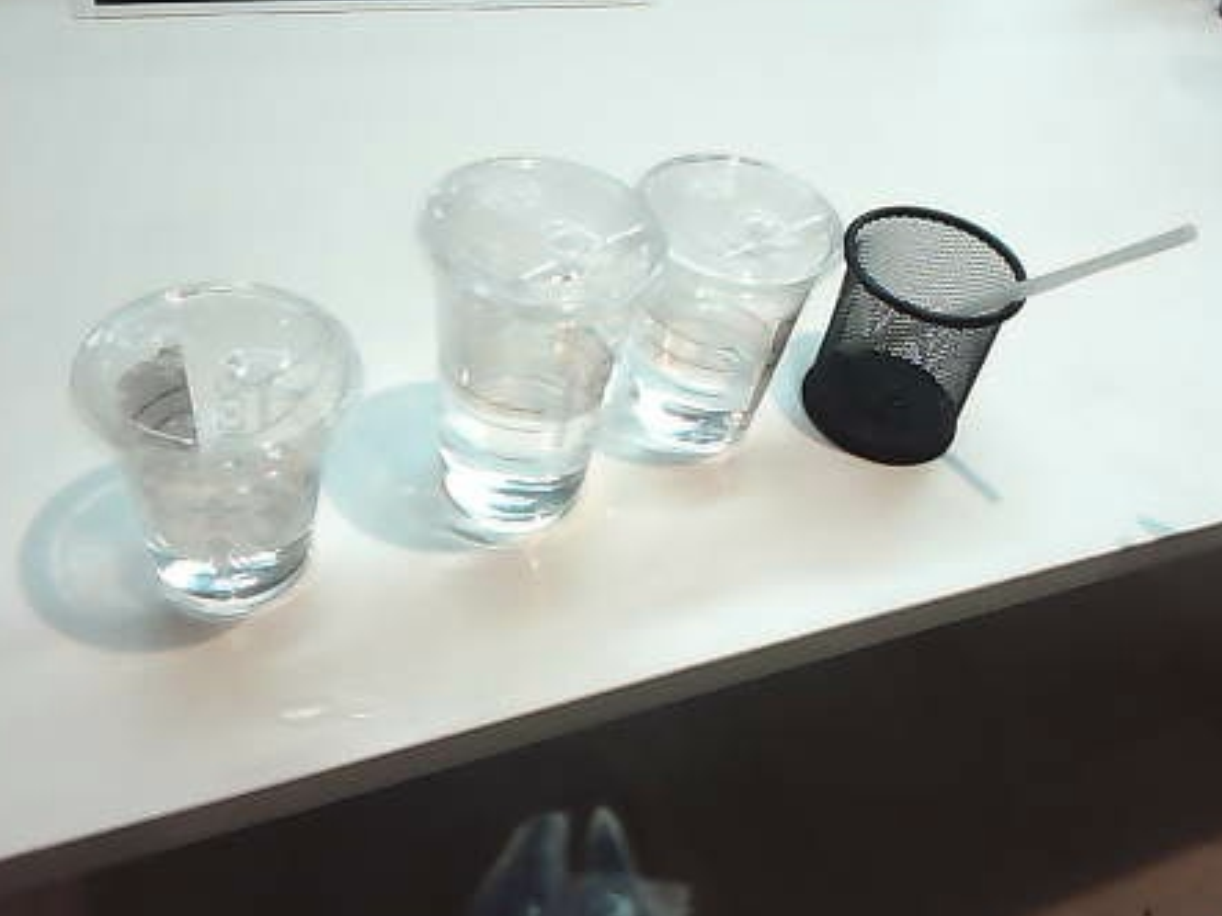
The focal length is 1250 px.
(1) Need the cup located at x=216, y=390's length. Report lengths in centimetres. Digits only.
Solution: 12.1
